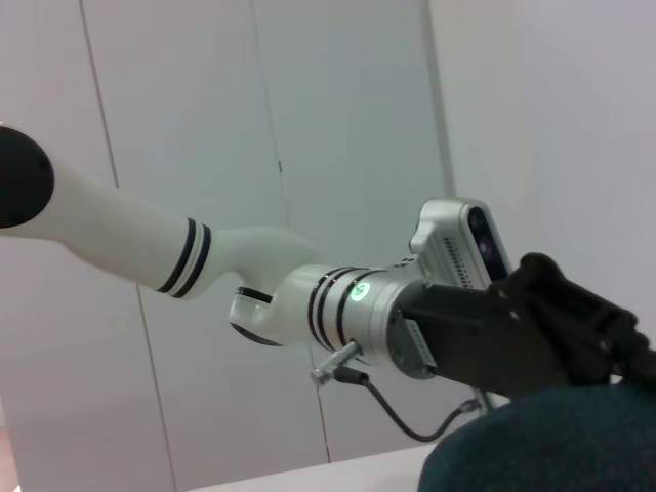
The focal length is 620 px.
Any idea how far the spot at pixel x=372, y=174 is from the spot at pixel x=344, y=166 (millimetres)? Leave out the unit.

55

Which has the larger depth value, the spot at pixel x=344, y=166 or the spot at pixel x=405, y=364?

spot at pixel x=344, y=166

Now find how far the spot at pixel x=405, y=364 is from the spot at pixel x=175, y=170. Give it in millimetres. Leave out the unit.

903

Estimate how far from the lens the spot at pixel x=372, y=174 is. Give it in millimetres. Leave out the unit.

1187

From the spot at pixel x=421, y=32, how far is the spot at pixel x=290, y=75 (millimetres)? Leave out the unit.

256

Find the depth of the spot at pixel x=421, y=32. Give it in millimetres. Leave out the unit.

1158

